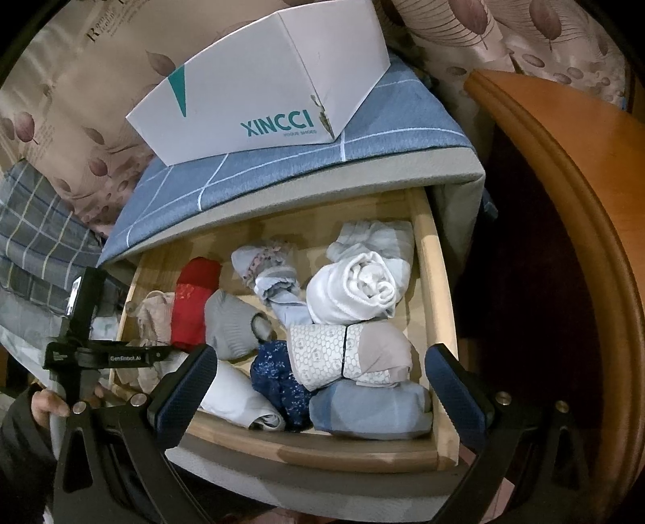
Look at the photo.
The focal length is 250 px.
Input: Let me know the depth of the spot at pixel (380, 355).
(A) 33.9 cm (B) 17.3 cm (C) 66.5 cm
Output: (B)
Input: What is the distance between the camera and the spot at pixel (273, 441)?
(A) 72.2 cm (B) 43.2 cm (C) 15.5 cm (D) 25.9 cm
Output: (C)
Input: Please tell me the depth of the spot at pixel (301, 371) as seen from the camera.
(A) 18.7 cm (B) 5.2 cm (C) 8.0 cm (D) 12.2 cm
Output: (A)
Input: How far are the spot at pixel (380, 355) and the spot at pixel (481, 439) from each other?
(A) 20.8 cm (B) 12.3 cm
Output: (B)
Input: If you measured from the camera, would the spot at pixel (141, 277) or the spot at pixel (233, 174) be closer?
(A) the spot at pixel (233, 174) (B) the spot at pixel (141, 277)
Output: (A)
Input: How far away does the spot at pixel (481, 439) sit from the point where this was shot?
(A) 3.1 cm (B) 5.0 cm
Output: (B)
Input: What is the distance between the camera and the spot at pixel (159, 322)?
(A) 27.3 cm (B) 17.5 cm
Output: (A)
